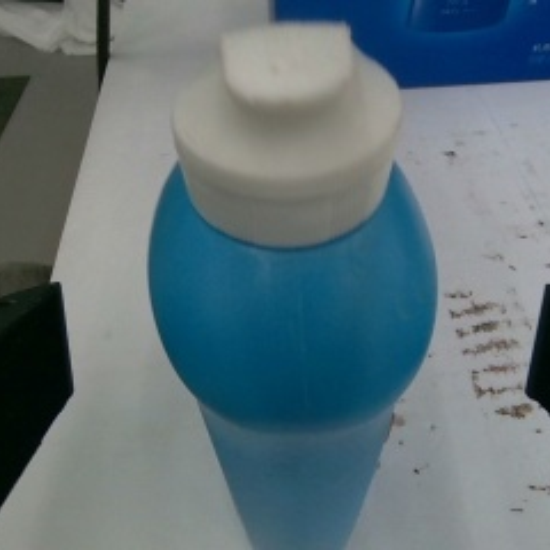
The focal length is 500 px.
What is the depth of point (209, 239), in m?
0.073
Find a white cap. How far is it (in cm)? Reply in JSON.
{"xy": [285, 127], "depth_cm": 5.7}
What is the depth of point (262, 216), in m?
0.065
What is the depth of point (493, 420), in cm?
22.7
